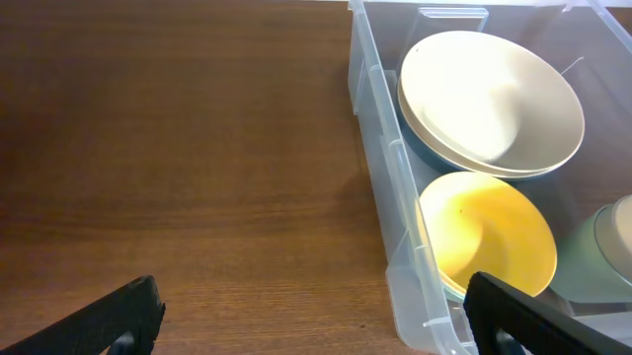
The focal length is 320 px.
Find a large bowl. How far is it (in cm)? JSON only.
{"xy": [492, 102], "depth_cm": 41.1}
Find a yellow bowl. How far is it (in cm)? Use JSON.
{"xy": [490, 236], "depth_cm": 32.6}
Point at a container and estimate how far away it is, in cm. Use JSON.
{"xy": [571, 33], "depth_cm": 37.9}
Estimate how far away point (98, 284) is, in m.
0.301
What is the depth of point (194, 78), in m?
0.444
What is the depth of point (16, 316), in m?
0.283
